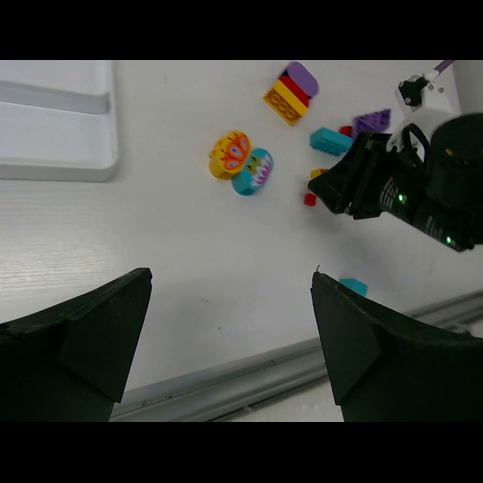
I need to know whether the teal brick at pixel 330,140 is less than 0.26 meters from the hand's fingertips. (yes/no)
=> no
